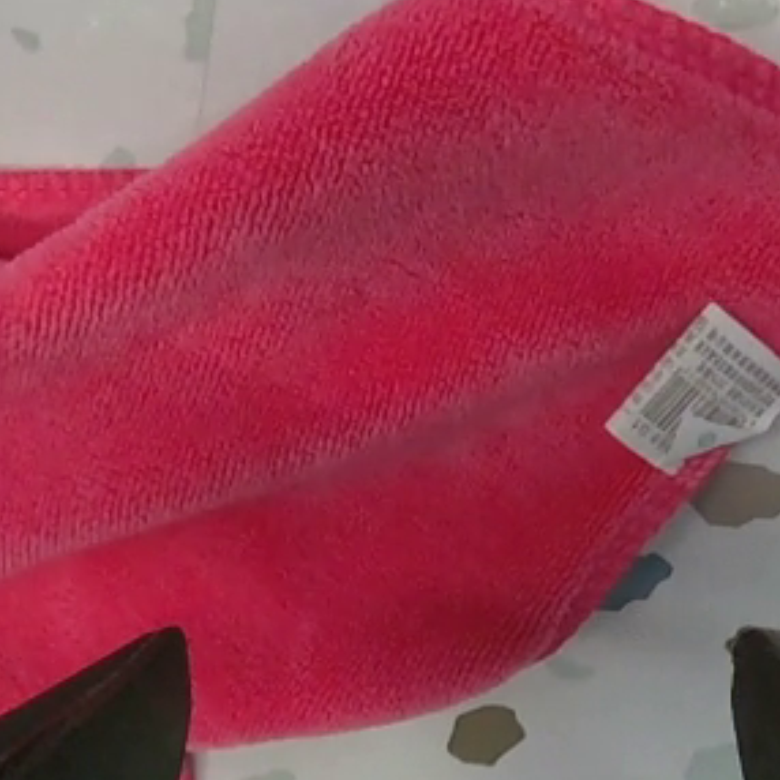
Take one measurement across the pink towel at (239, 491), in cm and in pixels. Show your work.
Actual size ≈ 9.7 cm
Edges: (165, 168), (295, 734)
Size in pixels = √((295 - 165)² + (734 - 168)²) = 581 px
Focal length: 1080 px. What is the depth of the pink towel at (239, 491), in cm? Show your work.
Distance = focal length · actual size / size in pixels = 1080 · 9.7 / 581 = 18.0 cm
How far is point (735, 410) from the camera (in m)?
0.16
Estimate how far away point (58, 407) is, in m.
0.17
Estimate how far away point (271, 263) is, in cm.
15.8
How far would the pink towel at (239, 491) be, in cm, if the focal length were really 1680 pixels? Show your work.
Distance = focal length · actual size / size in pixels = 1680 · 9.7 / 581 = 28.0 cm
